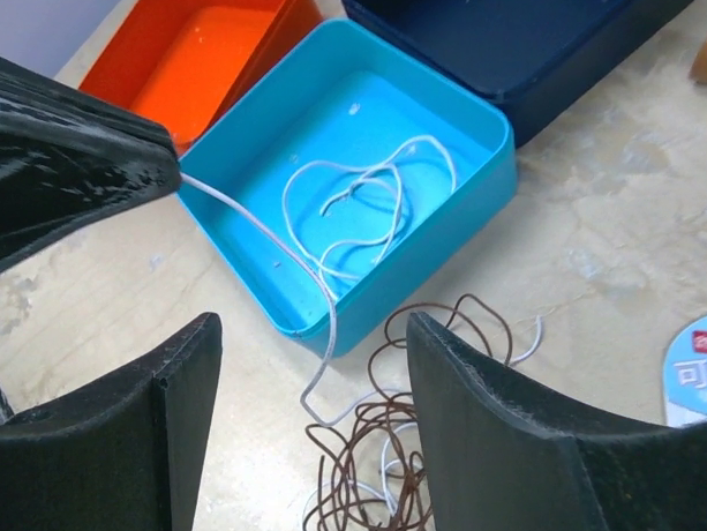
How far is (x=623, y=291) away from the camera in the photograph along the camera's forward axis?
0.295 m

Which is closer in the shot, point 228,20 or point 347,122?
point 347,122

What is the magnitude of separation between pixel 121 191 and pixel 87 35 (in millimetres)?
650

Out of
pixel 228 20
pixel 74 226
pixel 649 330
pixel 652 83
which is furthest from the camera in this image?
pixel 228 20

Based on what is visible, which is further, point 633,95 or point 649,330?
point 633,95

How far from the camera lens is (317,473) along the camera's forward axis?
0.310 m

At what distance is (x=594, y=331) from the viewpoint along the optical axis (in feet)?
0.957

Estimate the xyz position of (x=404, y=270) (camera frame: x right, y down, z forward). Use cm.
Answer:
(3.0, 0.3, 30.7)

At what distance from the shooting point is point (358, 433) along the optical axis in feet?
0.999

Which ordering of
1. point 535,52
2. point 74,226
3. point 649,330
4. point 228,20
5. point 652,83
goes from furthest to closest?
point 228,20 → point 535,52 → point 652,83 → point 649,330 → point 74,226

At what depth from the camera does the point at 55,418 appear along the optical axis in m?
0.068

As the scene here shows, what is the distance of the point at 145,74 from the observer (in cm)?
51.2

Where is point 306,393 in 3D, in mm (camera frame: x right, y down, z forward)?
(-32, 85, 331)

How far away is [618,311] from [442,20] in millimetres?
267

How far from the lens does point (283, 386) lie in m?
0.340

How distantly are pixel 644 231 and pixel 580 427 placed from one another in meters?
0.280

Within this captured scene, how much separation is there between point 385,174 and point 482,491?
31.0 centimetres

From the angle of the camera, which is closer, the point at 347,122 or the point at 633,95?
the point at 633,95

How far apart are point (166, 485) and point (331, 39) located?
14.36 inches

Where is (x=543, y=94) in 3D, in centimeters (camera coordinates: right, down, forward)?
(11.6, -10.5, 31.6)

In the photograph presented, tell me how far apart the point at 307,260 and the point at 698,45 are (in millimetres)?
292

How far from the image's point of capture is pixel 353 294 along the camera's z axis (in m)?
0.289

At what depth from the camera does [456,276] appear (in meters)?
0.330
